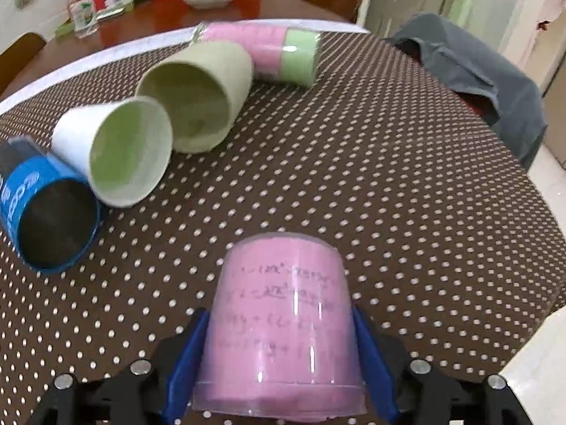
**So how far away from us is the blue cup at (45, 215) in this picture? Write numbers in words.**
Thirteen centimetres.

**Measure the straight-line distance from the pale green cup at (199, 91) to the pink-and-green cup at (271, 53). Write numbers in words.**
Nine centimetres.

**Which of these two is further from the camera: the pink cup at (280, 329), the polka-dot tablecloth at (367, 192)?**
The polka-dot tablecloth.

